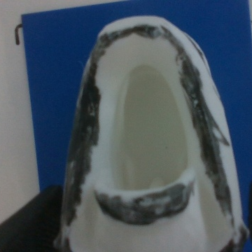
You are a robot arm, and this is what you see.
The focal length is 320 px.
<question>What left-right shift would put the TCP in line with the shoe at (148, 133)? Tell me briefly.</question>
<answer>0.4 cm left, approximately.</answer>
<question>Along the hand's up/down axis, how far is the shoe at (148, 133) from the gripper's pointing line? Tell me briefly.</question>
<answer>2.8 cm up in the wrist view.</answer>
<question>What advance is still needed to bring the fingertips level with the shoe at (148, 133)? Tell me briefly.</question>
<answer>Something like 0.7 cm.</answer>
